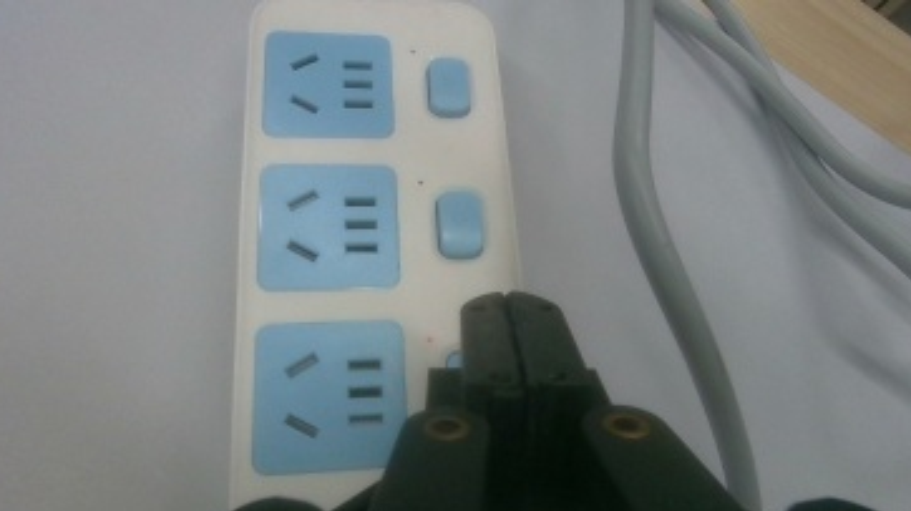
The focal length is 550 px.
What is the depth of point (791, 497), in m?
0.17
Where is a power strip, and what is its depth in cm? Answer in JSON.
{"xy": [378, 232], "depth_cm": 13.8}
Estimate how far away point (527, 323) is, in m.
0.10
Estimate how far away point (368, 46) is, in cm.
15.4
